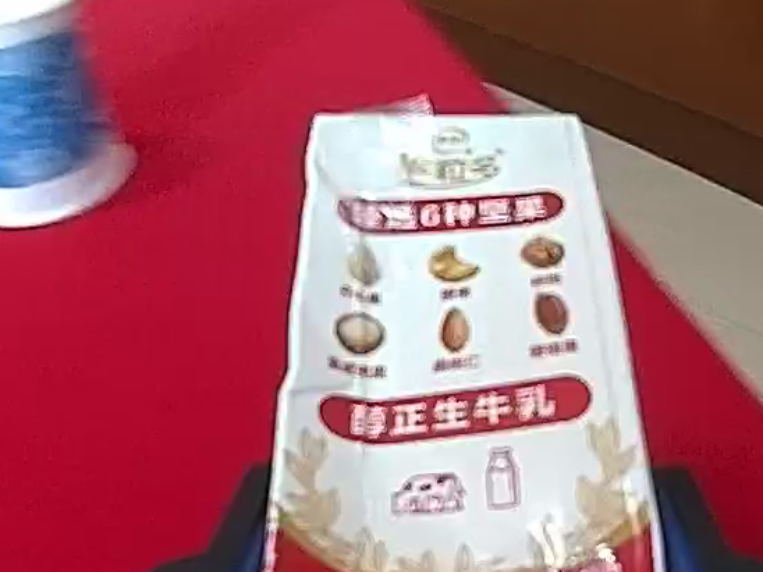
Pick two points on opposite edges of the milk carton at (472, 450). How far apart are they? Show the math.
True size ≈ 4.9 cm
Edge pixels: (274, 449), (646, 452)
Size in the image = √((646 − 274)² + (452 − 449)²) = 372 px
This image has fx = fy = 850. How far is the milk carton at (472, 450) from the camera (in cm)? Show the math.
Distance from the camera = focal length × true size ÷ size in the image = 850 × 4.9 ÷ 372 = 11.2 cm
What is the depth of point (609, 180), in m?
1.227
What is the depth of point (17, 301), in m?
0.277
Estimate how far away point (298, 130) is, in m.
0.379
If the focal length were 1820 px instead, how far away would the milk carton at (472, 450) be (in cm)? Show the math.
Distance from the camera = focal length × true size ÷ size in the image = 1820 × 4.9 ÷ 372 = 24.0 cm
